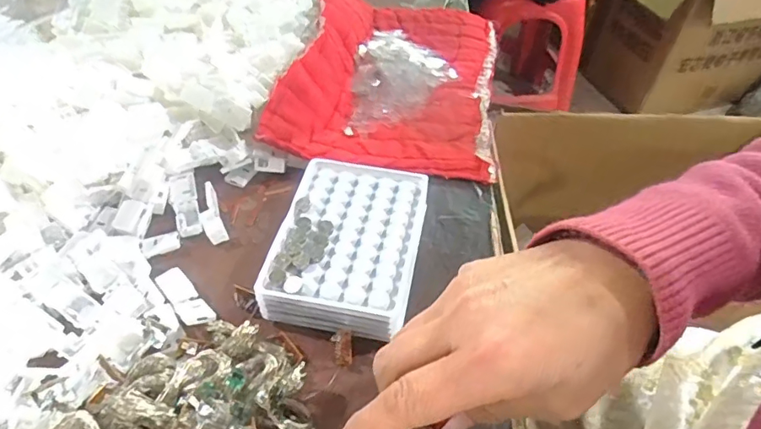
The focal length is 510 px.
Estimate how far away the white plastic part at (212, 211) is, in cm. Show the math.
Opposite edges: (204, 183), (222, 243)
Physical size ≈ 4.9 cm
Apparent size = √((222 - 204)² + (243 - 183)²) = 63 px
Distance from the camera = focal length · physical size / apparent size = 510 · 4.9 / 63 = 39.7 cm
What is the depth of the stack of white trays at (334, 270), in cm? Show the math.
Opposite edges: (354, 163), (323, 330)
Physical size ≈ 12.2 cm
Apparent size = √((354 - 323)² + (330 - 163)²) = 170 px
Distance from the camera = focal length · physical size / apparent size = 510 · 12.2 / 170 = 36.6 cm
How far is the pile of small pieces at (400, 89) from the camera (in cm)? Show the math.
Opposite edges: (352, 77), (458, 76)
Physical size ≈ 10.7 cm
Apparent size = √((458 - 352)² + (77 - 76)²) = 106 px
Distance from the camera = focal length · physical size / apparent size = 510 · 10.7 / 106 = 51.5 cm
